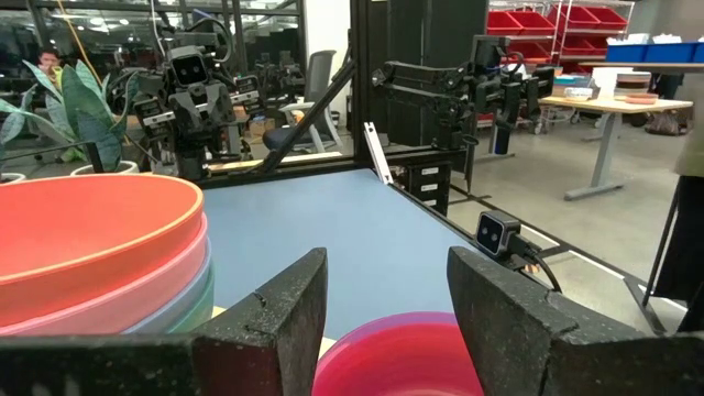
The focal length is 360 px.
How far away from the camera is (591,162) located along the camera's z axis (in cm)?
374.6

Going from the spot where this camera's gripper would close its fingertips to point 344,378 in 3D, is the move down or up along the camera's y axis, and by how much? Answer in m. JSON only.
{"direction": "down", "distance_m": 0.063}

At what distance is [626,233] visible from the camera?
7.418 feet

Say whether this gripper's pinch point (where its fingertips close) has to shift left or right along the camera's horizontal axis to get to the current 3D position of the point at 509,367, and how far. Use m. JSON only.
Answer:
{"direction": "right", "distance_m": 0.022}

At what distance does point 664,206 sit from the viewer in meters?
2.651

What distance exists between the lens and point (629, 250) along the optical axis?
6.807 feet

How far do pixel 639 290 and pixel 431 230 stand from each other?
5.728 ft

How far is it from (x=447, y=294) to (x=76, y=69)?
577 mm

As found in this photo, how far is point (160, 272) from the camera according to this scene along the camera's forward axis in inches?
6.49

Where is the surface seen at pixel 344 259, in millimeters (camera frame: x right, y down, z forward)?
(-14, 76, 473)

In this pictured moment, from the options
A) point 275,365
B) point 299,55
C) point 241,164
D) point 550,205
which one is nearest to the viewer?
point 275,365

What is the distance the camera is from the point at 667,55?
2.685 meters

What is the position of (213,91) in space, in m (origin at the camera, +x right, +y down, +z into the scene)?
(-0.214, -0.166, 0.537)

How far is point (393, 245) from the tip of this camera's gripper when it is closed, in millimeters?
397

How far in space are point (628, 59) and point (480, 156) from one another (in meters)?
1.461

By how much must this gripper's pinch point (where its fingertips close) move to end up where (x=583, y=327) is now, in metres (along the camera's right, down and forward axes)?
(0.029, 0.002, -0.050)

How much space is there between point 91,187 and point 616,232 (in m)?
2.772

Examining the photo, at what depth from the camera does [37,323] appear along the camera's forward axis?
0.433ft

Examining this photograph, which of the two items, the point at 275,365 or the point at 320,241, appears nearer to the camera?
the point at 275,365

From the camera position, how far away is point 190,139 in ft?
2.205

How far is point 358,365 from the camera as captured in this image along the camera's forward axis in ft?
0.557

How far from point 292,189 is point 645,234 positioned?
8.205ft

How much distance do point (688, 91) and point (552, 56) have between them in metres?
1.279

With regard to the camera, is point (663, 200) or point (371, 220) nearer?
point (371, 220)

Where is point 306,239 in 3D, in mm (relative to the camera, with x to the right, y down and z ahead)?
(-72, 55, 525)

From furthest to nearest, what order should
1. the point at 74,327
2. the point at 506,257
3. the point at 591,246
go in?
the point at 591,246, the point at 506,257, the point at 74,327

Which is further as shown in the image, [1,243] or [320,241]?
[320,241]
